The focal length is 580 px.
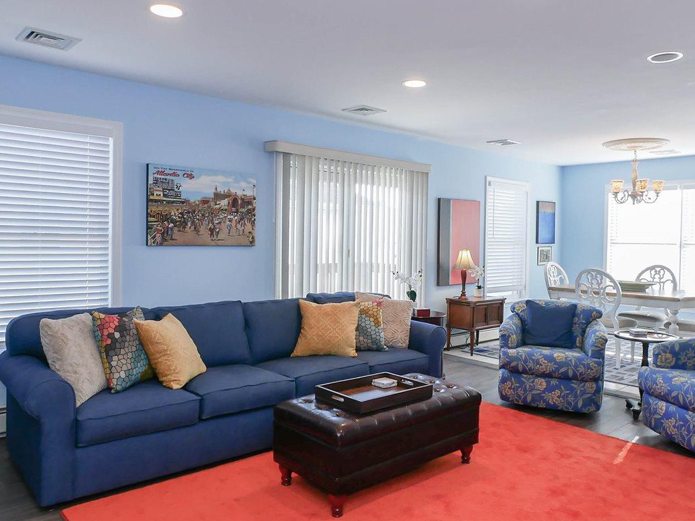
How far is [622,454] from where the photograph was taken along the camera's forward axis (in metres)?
3.72

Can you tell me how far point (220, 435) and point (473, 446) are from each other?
1607 mm

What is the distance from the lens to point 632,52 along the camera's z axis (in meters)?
3.42

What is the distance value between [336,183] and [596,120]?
2.60m

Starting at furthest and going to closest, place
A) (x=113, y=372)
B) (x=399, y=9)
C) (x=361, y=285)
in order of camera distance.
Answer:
(x=361, y=285), (x=113, y=372), (x=399, y=9)

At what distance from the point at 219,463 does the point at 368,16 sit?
8.94 ft

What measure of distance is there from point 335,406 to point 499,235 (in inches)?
210

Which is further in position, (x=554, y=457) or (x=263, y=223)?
(x=263, y=223)

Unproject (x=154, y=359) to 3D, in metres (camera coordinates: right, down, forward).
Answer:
(-1.15, 0.60, 3.61)

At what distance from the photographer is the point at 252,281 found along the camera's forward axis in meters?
5.26

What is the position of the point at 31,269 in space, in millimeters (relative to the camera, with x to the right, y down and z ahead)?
(-2159, 59, 4156)

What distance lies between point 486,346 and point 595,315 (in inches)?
106

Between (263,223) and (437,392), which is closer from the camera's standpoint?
(437,392)

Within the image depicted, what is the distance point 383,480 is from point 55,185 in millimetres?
3024

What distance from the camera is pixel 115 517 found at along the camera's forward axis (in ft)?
9.68

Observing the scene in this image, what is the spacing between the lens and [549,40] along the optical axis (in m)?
3.27

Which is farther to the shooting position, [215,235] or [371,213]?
[371,213]

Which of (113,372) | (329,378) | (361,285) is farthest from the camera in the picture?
(361,285)

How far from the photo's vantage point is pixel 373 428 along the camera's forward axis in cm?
301

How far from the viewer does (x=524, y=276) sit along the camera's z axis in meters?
8.34

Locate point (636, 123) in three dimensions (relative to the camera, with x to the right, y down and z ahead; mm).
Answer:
(2863, -1354, 5553)

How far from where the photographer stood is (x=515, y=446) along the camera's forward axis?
3.85 meters

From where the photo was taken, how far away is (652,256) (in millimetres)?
7990
